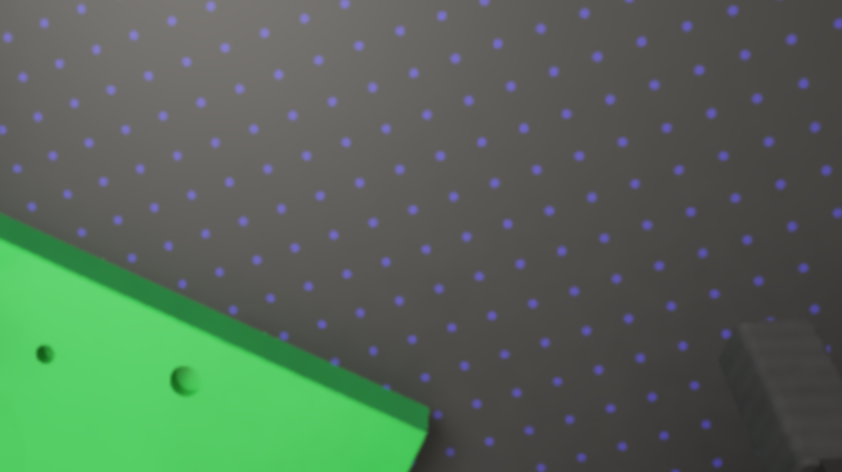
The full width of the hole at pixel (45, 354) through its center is 0.5 centimetres.
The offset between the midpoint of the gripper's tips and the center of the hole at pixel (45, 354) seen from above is 8.7 centimetres.
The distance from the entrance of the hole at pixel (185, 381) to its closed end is 0.5 centimetres.
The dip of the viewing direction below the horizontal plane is 81°.
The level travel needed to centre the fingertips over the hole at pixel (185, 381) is 5.9 centimetres.
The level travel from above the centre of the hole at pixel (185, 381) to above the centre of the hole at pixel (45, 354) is 3.5 centimetres.
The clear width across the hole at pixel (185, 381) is 0.8 centimetres.
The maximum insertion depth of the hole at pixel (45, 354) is 0.4 centimetres.
